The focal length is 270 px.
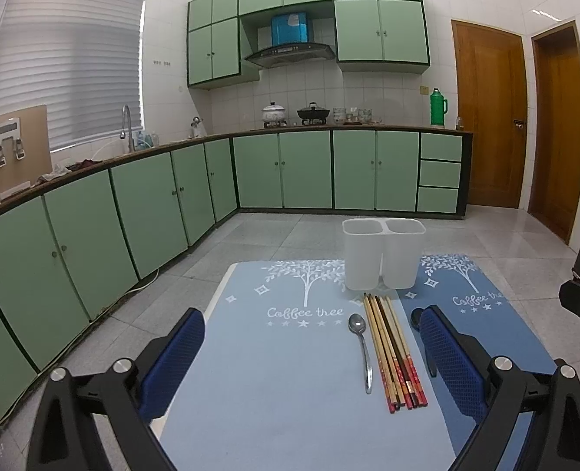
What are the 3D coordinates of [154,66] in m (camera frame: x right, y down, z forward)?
(-1.280, -1.529, 1.849)

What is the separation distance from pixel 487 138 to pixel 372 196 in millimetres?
1495

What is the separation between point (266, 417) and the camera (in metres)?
0.272

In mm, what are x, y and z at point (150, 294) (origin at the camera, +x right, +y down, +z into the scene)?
(-834, 349, 1405)

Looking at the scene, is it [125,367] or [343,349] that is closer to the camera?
[125,367]

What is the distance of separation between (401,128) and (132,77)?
7.534ft

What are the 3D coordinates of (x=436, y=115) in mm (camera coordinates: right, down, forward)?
(1186, -995, 1788)

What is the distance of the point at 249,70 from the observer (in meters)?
2.285

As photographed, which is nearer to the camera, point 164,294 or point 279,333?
point 279,333

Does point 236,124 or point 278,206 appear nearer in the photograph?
point 278,206

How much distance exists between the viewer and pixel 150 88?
74.55 inches

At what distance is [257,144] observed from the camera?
229.7 cm

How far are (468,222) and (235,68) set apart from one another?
101.29 inches

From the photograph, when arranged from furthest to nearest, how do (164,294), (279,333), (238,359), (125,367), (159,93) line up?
(159,93) > (164,294) > (279,333) > (238,359) > (125,367)

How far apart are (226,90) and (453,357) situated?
3217 millimetres

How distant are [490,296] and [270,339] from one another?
0.426 meters

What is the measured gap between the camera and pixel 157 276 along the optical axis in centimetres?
159.0

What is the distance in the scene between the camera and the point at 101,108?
146.4 centimetres

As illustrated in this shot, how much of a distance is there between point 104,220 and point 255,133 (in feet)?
5.017

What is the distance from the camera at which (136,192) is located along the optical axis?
53.62 inches

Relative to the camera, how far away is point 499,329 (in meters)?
0.328

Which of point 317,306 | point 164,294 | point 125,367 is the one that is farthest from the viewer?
point 164,294

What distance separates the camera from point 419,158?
6.321 feet
